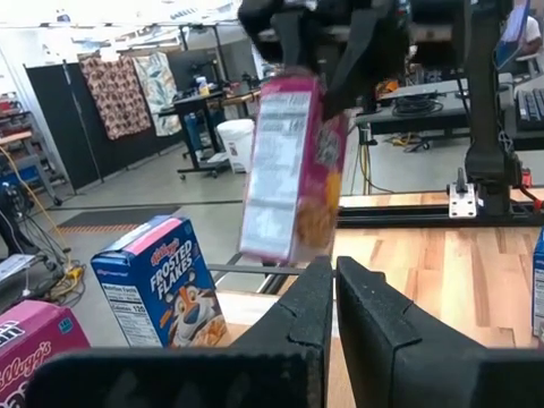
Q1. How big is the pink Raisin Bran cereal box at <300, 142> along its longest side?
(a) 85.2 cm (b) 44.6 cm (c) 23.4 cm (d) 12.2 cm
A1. d

